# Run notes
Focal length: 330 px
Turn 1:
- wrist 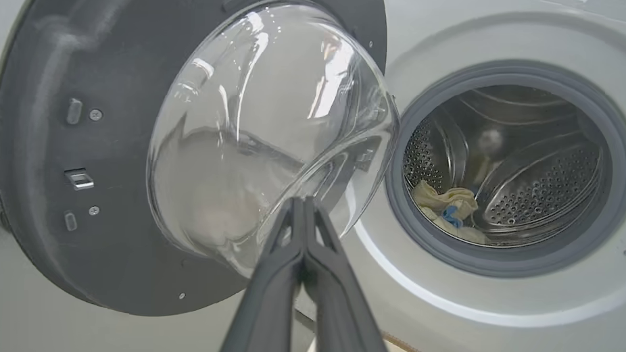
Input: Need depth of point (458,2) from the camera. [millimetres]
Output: 438 mm.
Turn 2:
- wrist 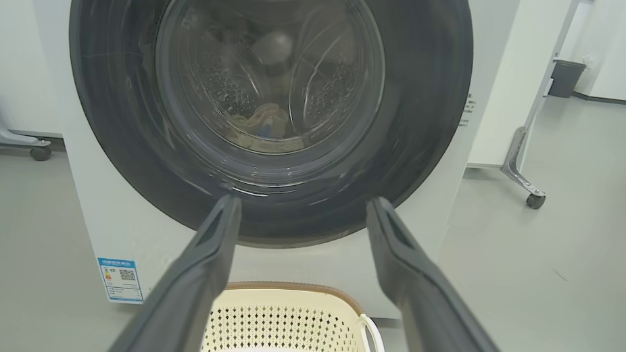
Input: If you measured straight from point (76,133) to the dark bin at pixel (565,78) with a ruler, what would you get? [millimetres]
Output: 3889 mm.
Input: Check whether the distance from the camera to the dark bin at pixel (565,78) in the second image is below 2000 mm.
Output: Nope.
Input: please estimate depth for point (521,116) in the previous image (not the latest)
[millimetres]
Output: 700 mm.
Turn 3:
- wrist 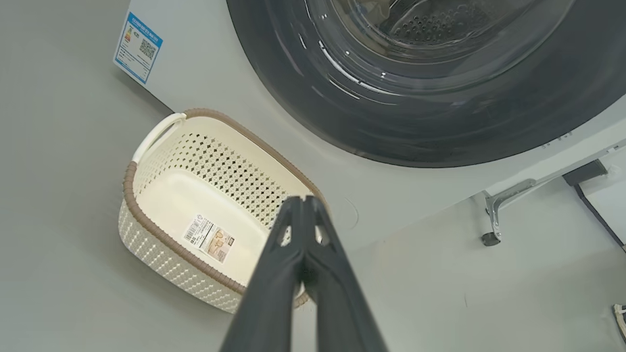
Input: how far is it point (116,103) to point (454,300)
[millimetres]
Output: 950 mm.
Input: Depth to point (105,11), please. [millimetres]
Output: 659 mm.
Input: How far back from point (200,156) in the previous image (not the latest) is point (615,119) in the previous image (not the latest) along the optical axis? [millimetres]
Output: 1946 mm.
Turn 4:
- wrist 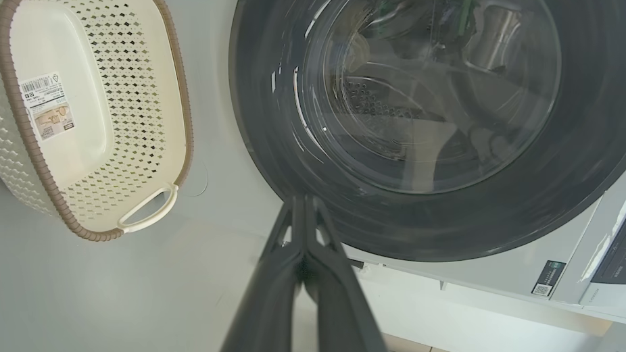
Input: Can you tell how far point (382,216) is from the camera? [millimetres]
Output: 485 mm.
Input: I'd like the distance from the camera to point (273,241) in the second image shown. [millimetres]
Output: 491 mm.
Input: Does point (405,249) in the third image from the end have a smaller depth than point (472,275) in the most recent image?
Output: Yep.
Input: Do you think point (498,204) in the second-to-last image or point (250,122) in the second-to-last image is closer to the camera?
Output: Point (250,122) in the second-to-last image.
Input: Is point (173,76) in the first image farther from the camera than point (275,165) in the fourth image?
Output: Nope.
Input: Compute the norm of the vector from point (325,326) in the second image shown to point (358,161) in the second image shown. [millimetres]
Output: 300 mm.
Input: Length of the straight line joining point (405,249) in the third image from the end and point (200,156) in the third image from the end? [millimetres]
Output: 448 mm.
